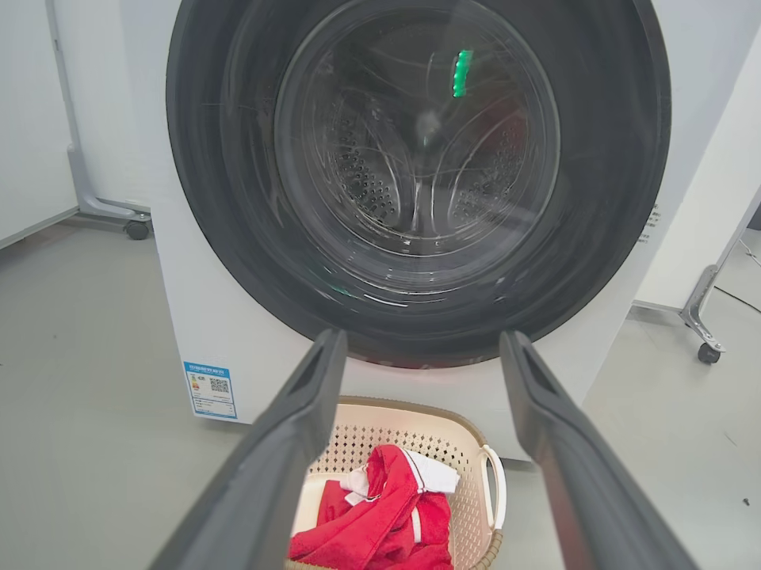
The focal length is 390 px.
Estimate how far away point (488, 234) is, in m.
0.45
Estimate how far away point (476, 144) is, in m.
0.42
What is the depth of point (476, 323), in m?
0.45
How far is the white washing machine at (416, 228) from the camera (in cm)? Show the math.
Physical size ≈ 57.4 cm
Edge pixels: (154, 228), (664, 228)
Size in pixels = 664 - 154 = 510 px
Depth = focal length · physical size / size in pixels = 390 · 57.4 / 510 = 43.9 cm
